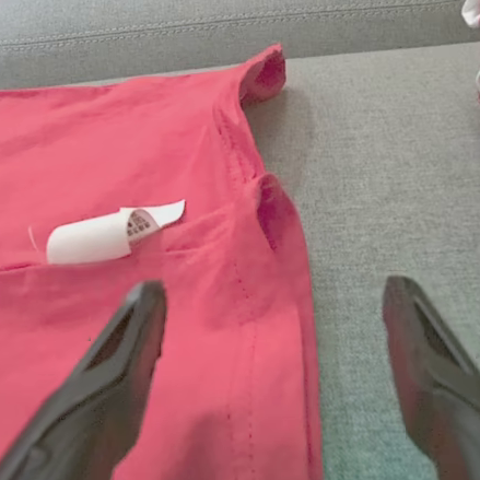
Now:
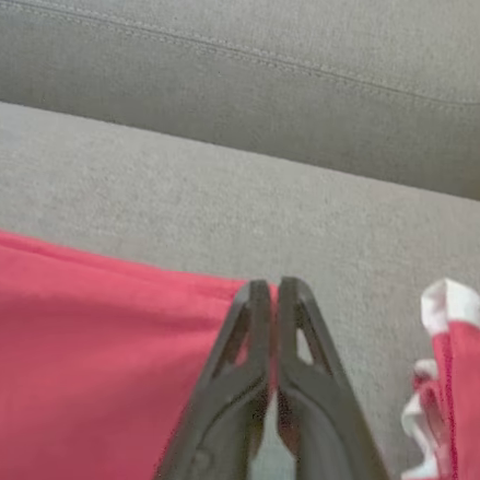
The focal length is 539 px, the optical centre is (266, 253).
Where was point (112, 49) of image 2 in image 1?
[154, 47]
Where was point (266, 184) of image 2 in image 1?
[310, 65]
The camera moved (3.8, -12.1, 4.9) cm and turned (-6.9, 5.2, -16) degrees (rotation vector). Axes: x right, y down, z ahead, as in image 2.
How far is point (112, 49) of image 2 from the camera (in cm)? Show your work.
Same point in image 1: (154, 47)
Lens distortion: small
With the camera's turn undone = (154, 47) rotated by (6.9, -5.2, 16) degrees = (170, -68)
Disparity in y = -68 - 49 = -117 px
Pixels from centre = -68 - 253 = -321 px
Depth = (focal length * move down - pixels from centre * move ahead) / disparity = (539 * (-12.1) - (-321) * 4.9) / (-117) = (-6521.9 - (-1572.9)) / (-117) = -4949 / (-117) = 42.3 cm
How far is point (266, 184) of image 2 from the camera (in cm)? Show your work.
Same point in image 1: (310, 65)
Lens distortion: small
With the camera's turn undone = (310, 65) rotated by (6.9, -5.2, 16) degrees = (324, 5)
Disparity in y = 5 - 184 = -179 px
Pixels from centre = 5 - 253 = -248 px
Depth = (focal length * move down - pixels from centre * move ahead) / disparity = (539 * (-12.1) - (-248) * 4.9) / (-179) = (-6521.9 - (-1215.2)) / (-179) = -5306.7 / (-179) = 29.6 cm
